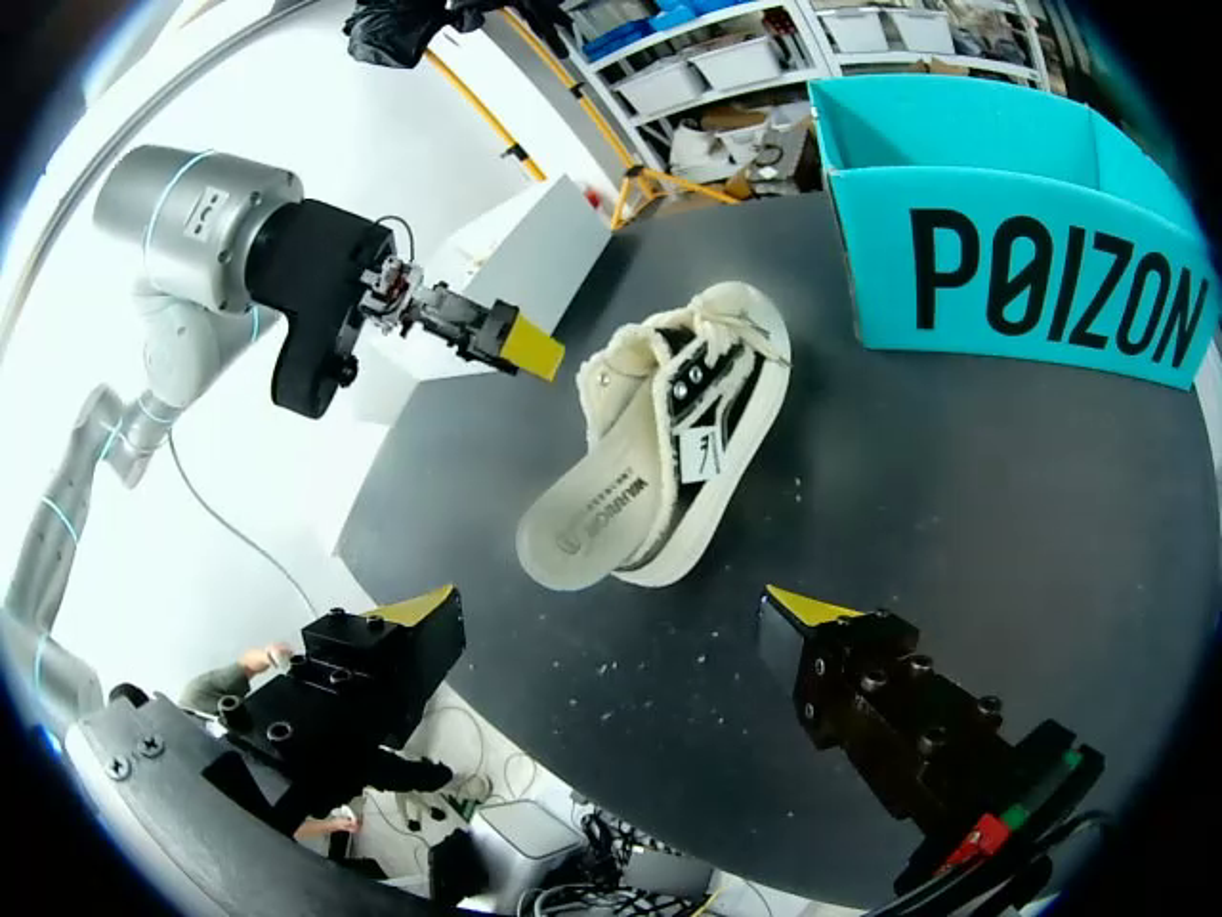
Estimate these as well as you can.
the shoe at 680,396 span across ... 0.120m
3D distance between the shoe at 680,396 and the insole at 596,514 ... 0.091m
